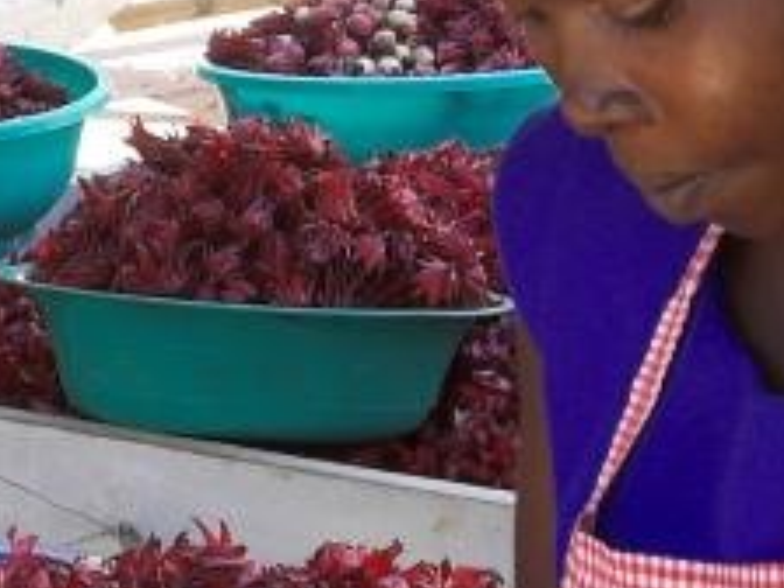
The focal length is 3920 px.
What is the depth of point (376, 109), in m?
3.93
